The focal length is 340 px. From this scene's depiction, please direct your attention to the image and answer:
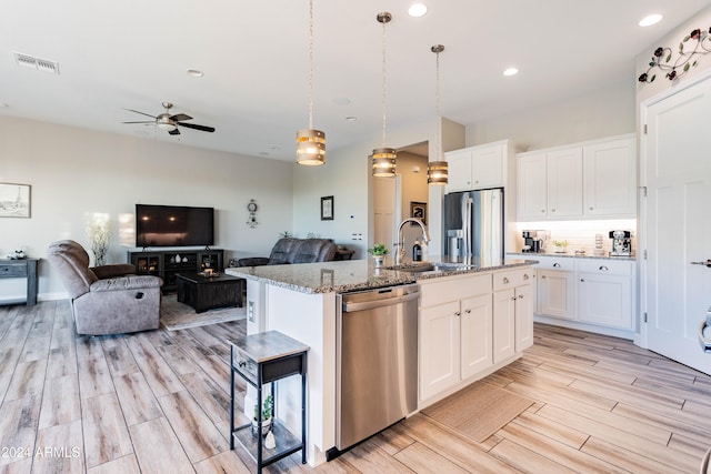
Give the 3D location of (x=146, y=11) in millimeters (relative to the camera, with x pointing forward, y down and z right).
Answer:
(2877, -1882, -1747)

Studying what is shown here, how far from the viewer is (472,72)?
4.00 meters

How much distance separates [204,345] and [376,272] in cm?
236

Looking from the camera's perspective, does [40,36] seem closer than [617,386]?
No

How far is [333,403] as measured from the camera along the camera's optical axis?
1.77 meters

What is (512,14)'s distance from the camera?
9.66 ft

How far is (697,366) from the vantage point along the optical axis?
117 inches

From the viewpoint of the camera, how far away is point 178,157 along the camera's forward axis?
7.27 metres

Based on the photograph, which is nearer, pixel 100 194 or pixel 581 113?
pixel 581 113

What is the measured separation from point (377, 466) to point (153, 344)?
2932 mm

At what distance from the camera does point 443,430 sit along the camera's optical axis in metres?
2.11

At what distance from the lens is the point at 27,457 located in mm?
1812

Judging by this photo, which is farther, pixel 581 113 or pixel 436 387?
pixel 581 113

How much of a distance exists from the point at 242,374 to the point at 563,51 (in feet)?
13.7

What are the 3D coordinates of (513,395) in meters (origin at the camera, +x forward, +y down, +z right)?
(2.54, 1.17, 1.17)

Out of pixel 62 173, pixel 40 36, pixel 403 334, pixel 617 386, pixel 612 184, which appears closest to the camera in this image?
pixel 403 334

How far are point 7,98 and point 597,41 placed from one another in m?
7.33

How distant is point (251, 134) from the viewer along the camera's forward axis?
6551 mm

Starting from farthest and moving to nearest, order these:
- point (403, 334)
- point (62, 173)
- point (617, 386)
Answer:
point (62, 173) > point (617, 386) > point (403, 334)

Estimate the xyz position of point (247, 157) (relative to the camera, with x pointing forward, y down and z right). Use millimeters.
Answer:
(8234, -1910, -2587)

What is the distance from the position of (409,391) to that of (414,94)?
151 inches

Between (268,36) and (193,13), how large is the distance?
2.08 ft

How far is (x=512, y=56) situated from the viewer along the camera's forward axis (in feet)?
11.9
